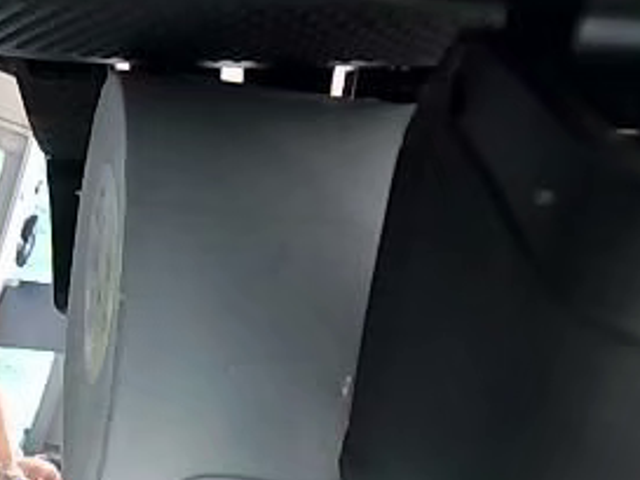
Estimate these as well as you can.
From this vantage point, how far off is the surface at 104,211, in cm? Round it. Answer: 9
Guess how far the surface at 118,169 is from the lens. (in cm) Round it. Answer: 8
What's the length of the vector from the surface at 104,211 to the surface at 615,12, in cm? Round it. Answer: 6
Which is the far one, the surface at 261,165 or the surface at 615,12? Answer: surface at 261,165
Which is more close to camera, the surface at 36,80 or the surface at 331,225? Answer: surface at 331,225
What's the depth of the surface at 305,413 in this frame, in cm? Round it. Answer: 8
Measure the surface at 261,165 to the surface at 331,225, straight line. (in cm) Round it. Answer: 1
